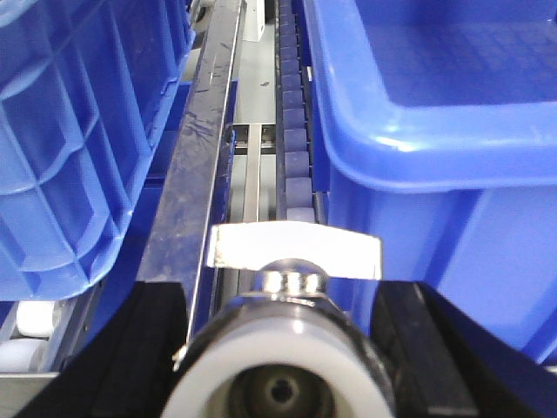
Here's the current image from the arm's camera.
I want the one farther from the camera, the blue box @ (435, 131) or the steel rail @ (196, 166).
steel rail
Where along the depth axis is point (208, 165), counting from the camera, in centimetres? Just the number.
35.0
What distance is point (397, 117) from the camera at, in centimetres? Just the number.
12.5
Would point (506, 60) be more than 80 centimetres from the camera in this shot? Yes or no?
No.
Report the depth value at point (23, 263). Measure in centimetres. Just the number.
25.4
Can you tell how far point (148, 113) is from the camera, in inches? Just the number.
15.4
